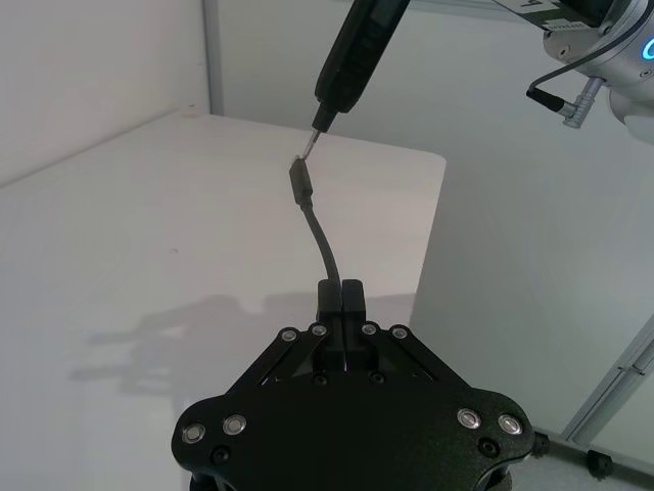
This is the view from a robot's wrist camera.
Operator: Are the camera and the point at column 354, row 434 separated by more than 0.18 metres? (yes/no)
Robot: no
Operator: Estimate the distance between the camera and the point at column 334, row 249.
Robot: I'd estimate 0.451 metres.
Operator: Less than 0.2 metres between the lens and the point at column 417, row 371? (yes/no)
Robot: yes
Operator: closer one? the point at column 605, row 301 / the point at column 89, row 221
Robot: I'd say the point at column 89, row 221.
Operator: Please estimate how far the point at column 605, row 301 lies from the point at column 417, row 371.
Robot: I get 0.960 metres.
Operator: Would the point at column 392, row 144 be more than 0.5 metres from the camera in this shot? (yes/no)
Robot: yes
